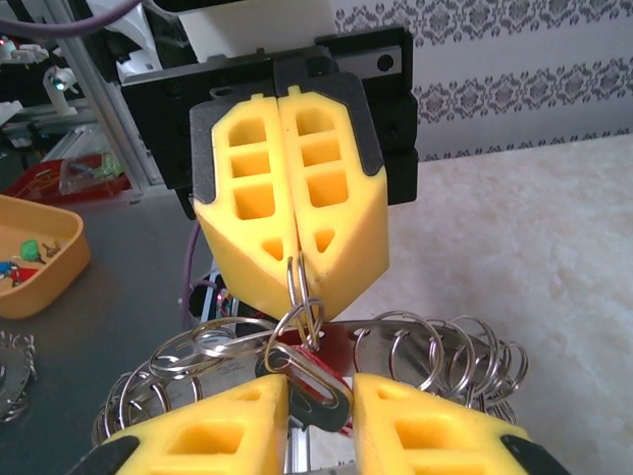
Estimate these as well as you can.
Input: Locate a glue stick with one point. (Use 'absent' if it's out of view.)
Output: absent
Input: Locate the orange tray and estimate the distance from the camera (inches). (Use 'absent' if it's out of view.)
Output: 53,273, 21 in
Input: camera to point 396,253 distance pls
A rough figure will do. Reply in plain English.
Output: Seen from the camera, point 396,253 lies at a depth of 21 in.
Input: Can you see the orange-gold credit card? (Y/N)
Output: N
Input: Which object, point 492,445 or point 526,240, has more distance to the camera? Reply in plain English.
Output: Between point 526,240 and point 492,445, the one that lies farther from the camera is point 526,240.
